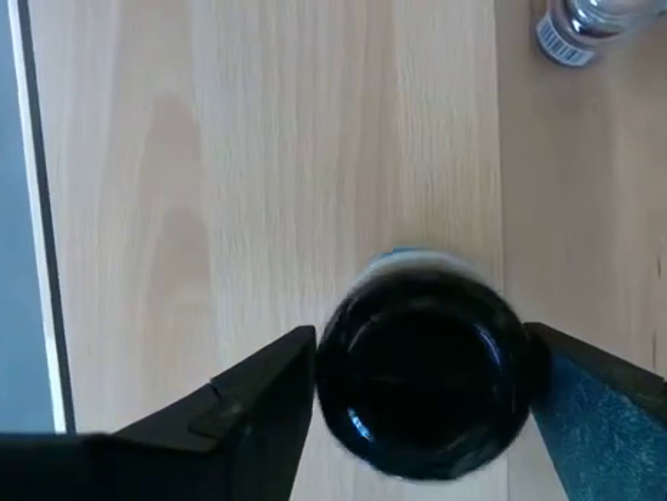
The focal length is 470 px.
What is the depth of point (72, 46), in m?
0.194
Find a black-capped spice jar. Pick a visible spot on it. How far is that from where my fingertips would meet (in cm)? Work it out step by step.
Where the fingertips would meet: pixel (416, 343), depth ≈ 11.0 cm
Black-capped spice jar: pixel (429, 375), depth ≈ 9.0 cm
Forward = object depth − fingertip depth = 9.0 − 11.0 = -2.0 cm
Right of the fingertips ≈ 0.1 cm
Down from the fingertips ≈ 0.3 cm
Total distance = √(forward² + right² + down²) = √((-2.0)² + 0.1² + 0.3²) = 2.0 cm
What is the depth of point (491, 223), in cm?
18.8
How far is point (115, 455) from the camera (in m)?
0.037
